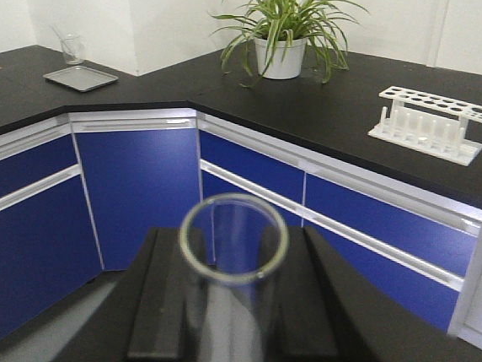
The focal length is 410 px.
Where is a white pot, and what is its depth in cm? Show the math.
Pixel: (285, 67)
Edges: (257, 59), (302, 59)
Span in the image = 302 - 257 = 45 px
Real span ≈ 14.5 cm
Distance = focal length * real span / span in the image = 410 * 14.5 / 45 = 132.1 cm
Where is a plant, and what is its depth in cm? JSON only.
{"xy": [281, 13], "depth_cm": 128.0}
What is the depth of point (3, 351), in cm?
132.9
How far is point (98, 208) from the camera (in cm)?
140.6
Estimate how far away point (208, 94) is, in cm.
124.8
